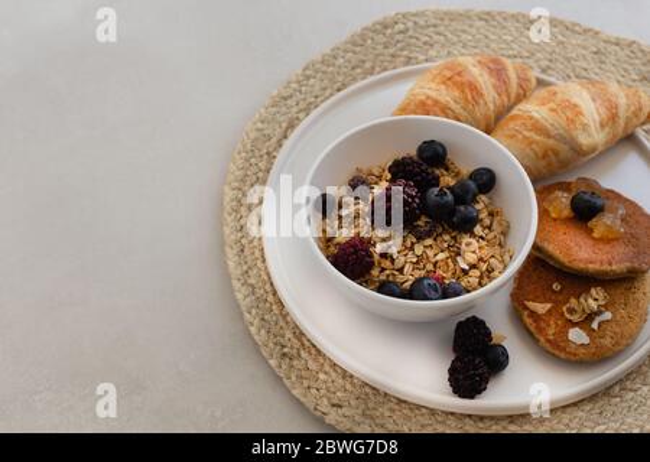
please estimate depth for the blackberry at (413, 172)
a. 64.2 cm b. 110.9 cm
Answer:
a.
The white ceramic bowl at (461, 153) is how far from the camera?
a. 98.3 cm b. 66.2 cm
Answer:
b.
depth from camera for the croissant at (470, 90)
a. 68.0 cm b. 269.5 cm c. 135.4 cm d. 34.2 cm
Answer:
a.
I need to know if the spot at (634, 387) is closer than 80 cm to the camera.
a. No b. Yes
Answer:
b.
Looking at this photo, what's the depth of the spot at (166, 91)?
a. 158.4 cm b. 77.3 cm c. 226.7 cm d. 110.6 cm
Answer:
b.
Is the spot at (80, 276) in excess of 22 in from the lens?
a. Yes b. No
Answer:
a.
